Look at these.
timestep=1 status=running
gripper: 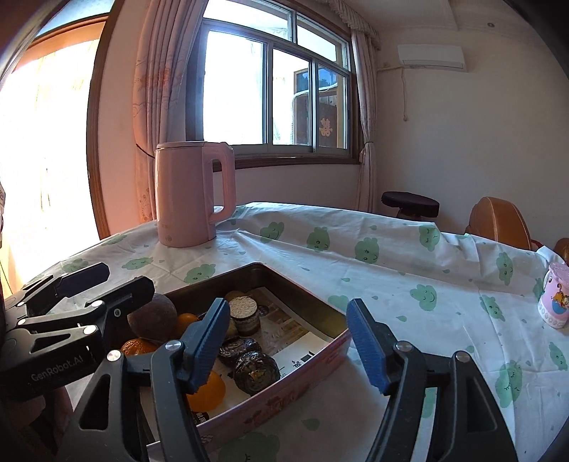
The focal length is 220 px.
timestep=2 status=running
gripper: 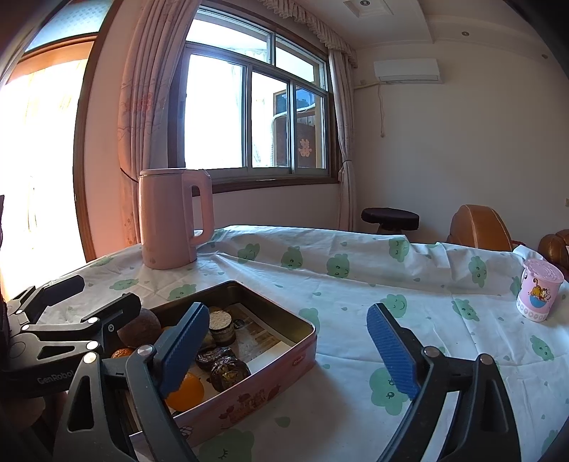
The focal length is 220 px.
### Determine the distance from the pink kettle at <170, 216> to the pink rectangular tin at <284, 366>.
0.38 meters.

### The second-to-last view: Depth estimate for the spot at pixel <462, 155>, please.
1.56 meters.

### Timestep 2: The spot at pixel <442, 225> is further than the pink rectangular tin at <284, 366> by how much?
1.77 meters.

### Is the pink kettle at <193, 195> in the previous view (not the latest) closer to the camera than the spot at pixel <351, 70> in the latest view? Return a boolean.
True

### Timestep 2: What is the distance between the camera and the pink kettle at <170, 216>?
0.41 meters.

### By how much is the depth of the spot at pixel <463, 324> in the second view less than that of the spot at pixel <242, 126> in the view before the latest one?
1.07 meters.

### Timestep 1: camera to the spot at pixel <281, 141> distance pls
1.55 meters.

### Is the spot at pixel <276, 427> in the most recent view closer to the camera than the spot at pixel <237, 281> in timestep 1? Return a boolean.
True

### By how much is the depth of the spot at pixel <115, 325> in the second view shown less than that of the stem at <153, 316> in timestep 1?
0.06 meters.

